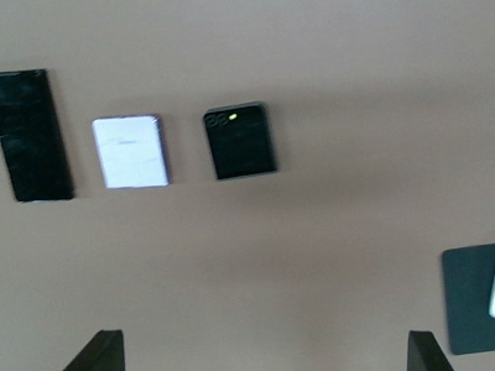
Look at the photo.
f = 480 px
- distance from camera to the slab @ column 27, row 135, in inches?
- 21.6 inches.
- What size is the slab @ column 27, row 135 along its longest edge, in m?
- 0.155 meters.
